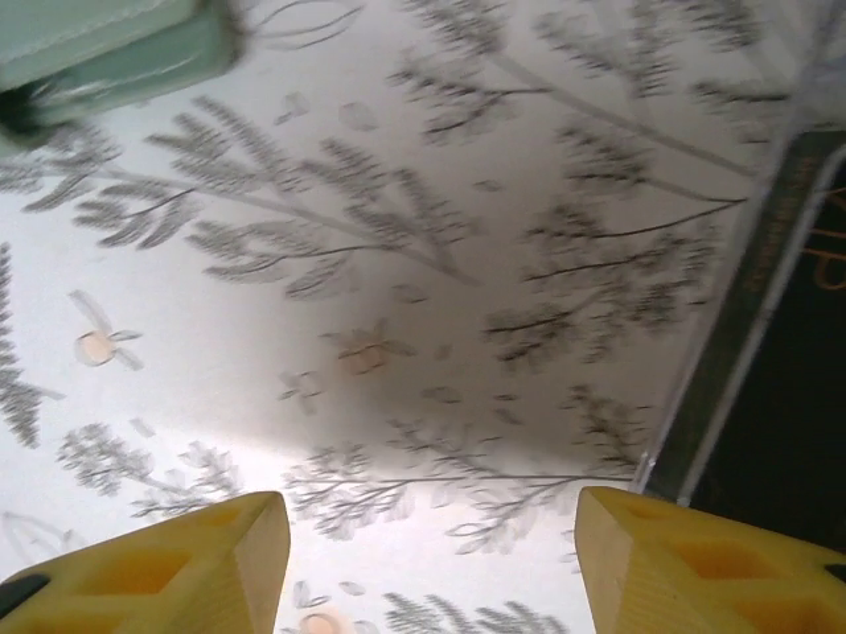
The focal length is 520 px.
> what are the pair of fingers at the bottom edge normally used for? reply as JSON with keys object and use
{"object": "gripper fingers", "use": "grasping and holding objects"}
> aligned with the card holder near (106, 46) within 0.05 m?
No.
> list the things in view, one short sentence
Two yellow gripper fingers, a plant-patterned surface, a pale green object and a black flat item with a clear edge.
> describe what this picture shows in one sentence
A close-up view past two gripper fingers of a pale surface printed with leafy sprigs, with a green object in one corner and a dark flat item along the right side.
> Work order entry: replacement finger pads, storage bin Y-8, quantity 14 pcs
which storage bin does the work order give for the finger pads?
The work order gives storage bin Y-8.
